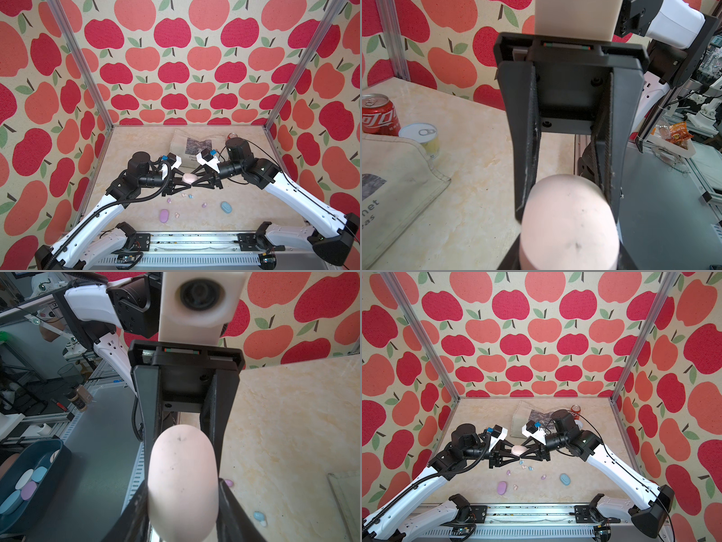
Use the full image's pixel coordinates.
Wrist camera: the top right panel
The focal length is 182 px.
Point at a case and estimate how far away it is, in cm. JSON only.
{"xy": [569, 230], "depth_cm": 6.7}
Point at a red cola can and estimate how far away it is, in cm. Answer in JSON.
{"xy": [375, 114], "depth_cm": 39.4}
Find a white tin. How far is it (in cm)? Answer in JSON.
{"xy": [422, 137], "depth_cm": 43.5}
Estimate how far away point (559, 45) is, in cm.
10.5
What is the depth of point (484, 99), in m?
0.781
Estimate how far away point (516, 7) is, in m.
0.592
